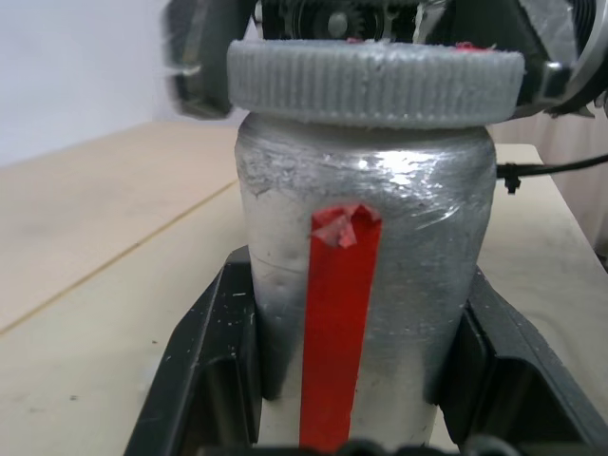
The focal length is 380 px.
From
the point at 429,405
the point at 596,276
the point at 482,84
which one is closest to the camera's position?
the point at 482,84

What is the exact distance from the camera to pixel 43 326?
23.9 cm

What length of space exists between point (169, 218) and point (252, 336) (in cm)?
33.1

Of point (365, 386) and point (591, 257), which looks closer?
point (365, 386)

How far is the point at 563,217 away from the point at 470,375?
0.371 metres

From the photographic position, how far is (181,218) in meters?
0.370

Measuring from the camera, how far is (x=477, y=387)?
62 millimetres

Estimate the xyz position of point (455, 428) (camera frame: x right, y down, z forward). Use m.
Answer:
(0.028, 0.037, 0.069)

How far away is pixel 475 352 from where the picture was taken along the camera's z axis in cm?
6.2

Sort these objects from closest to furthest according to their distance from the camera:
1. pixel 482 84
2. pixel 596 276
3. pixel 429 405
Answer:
pixel 482 84 → pixel 429 405 → pixel 596 276

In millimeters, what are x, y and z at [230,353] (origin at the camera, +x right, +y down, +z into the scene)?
(-12, 19, 58)

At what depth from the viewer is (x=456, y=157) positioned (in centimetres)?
5.5

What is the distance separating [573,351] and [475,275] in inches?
7.48

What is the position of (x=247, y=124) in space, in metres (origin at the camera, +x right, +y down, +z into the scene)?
(-0.009, -0.017, 0.062)

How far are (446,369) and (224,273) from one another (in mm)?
47

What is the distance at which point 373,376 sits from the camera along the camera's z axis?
0.210 ft

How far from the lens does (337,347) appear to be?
0.061m

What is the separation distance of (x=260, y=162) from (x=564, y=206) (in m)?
0.420

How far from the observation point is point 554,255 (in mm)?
303

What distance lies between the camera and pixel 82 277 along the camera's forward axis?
0.284 m

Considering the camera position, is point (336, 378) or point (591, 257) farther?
point (591, 257)

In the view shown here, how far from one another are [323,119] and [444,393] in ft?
0.188
